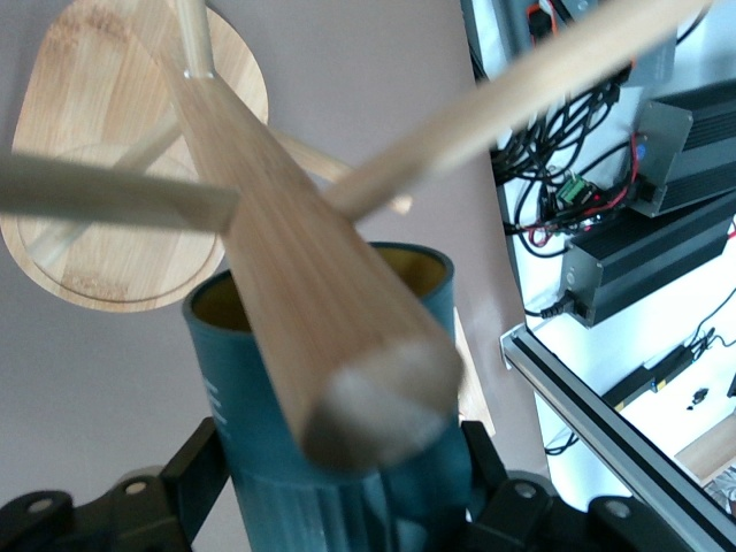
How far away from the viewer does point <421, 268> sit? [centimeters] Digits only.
13.9
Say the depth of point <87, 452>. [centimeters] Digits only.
40.1
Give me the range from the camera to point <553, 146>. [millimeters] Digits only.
438
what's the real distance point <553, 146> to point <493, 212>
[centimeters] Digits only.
8.4
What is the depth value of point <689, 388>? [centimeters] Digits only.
108.3
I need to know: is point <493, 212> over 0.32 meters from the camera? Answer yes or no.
yes
